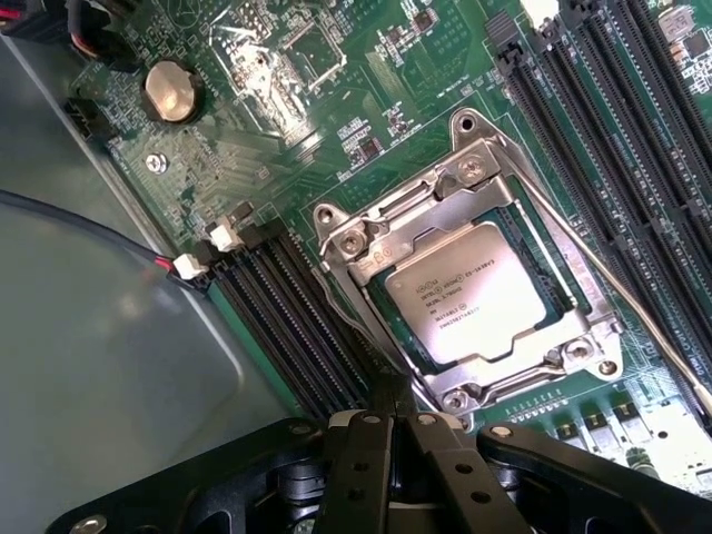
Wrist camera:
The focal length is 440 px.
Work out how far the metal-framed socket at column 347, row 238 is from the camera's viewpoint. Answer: I'd say 15.3 centimeters.
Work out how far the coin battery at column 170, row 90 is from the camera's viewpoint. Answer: I'd say 15.4 centimeters.
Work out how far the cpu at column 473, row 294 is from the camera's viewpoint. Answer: I'd say 14.6 centimeters.
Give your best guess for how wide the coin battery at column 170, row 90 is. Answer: Best guess: 2.2 centimeters.
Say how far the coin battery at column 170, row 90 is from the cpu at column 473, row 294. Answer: Estimated: 12.7 centimeters.
